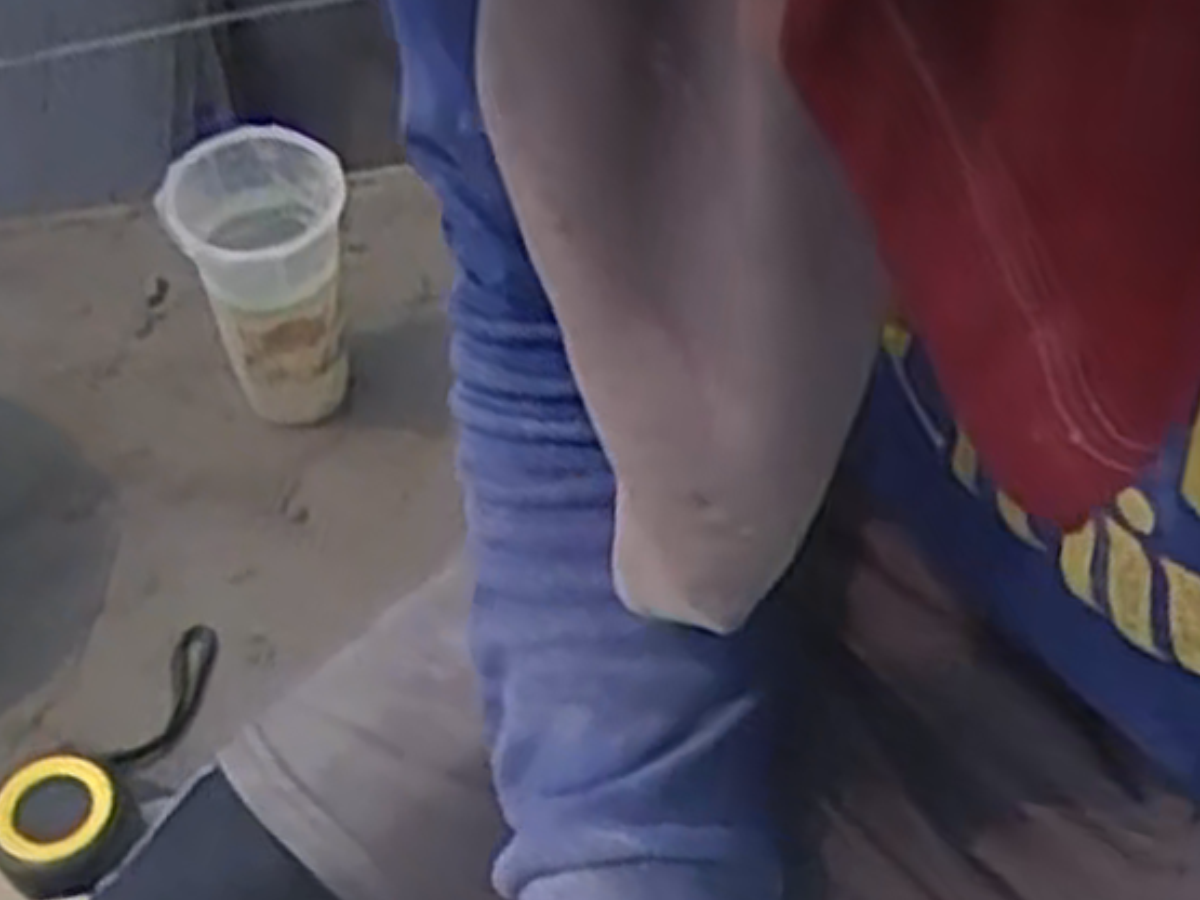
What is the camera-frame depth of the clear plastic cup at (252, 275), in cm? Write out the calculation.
Edge pixels: (210, 138), (339, 409)
True span across the view: about 16.8 cm
Span in pixels = sqrt((339 - 210)^2 + (409 - 138)^2) = 300 px
Focal length: about 1710 px
Depth = focal length * true span / span in pixels = 1710 * 16.8 / 300 = 95.8 cm
